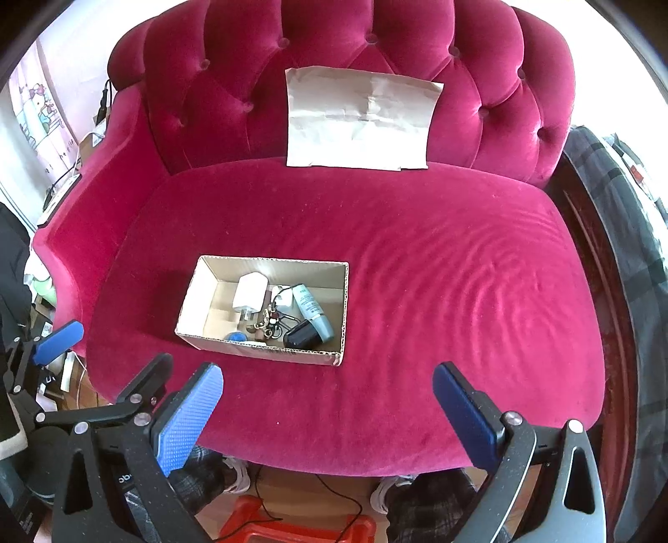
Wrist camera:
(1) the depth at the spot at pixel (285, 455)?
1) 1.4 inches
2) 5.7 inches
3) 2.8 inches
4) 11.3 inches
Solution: 4) 11.3 inches
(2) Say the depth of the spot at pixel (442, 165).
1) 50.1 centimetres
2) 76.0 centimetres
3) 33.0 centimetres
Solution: 1) 50.1 centimetres
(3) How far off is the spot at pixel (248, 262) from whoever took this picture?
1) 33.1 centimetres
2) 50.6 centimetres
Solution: 1) 33.1 centimetres
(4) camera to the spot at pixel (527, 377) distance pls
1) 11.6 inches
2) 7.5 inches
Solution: 1) 11.6 inches
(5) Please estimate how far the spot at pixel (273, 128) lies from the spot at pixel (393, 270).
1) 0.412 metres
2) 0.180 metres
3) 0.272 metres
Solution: 1) 0.412 metres
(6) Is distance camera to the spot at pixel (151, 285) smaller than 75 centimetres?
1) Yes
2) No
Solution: 1) Yes
